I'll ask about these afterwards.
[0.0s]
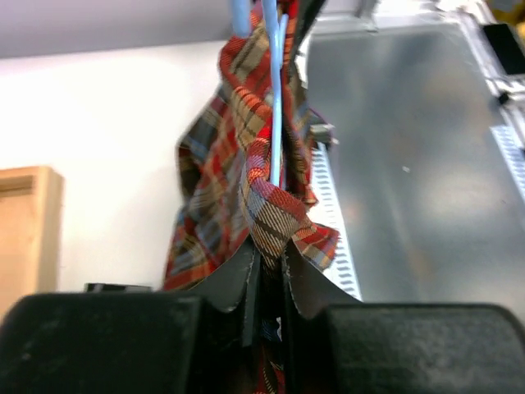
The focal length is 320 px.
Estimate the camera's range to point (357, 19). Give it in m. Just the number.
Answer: 0.702
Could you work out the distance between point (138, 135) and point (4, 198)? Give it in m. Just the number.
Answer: 0.240
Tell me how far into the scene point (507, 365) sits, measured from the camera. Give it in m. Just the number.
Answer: 0.030
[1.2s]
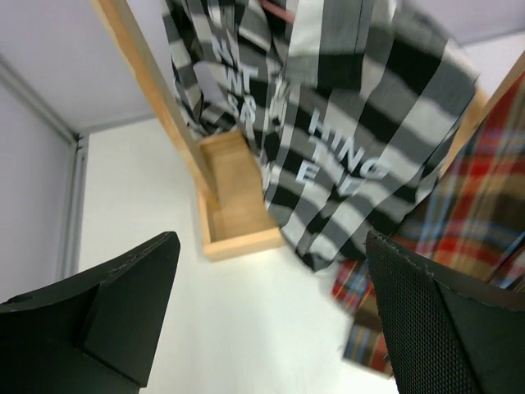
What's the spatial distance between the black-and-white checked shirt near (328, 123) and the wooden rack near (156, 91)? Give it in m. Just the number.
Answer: 0.187
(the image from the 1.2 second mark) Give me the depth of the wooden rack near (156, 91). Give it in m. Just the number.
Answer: 0.333
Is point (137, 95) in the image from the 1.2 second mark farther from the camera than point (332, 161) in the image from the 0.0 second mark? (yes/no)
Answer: yes
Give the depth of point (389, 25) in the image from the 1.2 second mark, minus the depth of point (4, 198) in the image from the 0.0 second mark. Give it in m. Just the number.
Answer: -0.309
